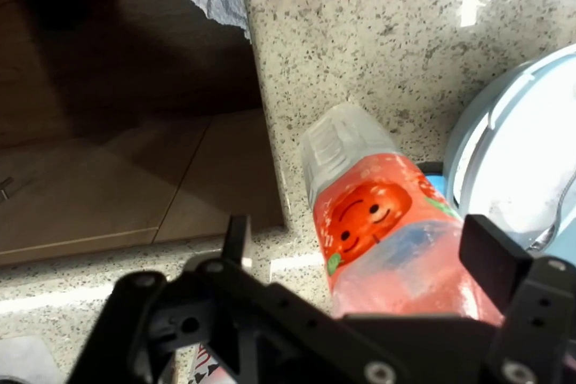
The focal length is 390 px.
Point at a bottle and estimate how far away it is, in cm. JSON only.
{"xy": [388, 224], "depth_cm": 19.2}
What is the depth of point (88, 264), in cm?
45.6
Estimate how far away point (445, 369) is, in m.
0.081
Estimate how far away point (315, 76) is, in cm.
37.2
